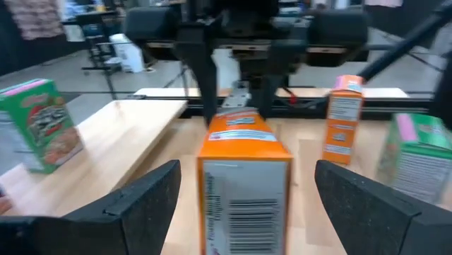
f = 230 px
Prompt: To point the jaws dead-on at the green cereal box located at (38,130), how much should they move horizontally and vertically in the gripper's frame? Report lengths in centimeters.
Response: left: 27.5 and down: 5.4

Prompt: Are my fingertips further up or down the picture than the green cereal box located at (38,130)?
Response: down

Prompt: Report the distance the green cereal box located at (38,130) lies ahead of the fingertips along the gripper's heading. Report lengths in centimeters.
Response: 19.9

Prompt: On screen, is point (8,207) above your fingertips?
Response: no

